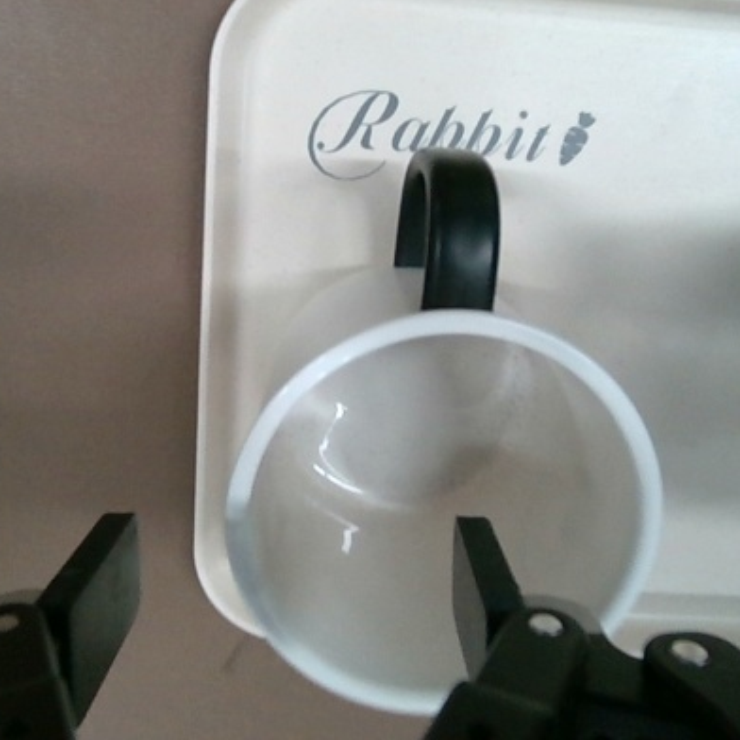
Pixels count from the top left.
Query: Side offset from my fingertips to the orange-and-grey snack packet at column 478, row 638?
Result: I can't tell, because I don't see any orange-and-grey snack packet.
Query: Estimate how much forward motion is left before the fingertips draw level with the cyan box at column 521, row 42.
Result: I can't tell, because I don't see any cyan box.
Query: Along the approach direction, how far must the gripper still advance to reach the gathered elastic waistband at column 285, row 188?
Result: I can't answer that: there isn't a gathered elastic waistband in the photo.
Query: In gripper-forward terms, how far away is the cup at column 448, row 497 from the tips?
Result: approx. 0.082 metres
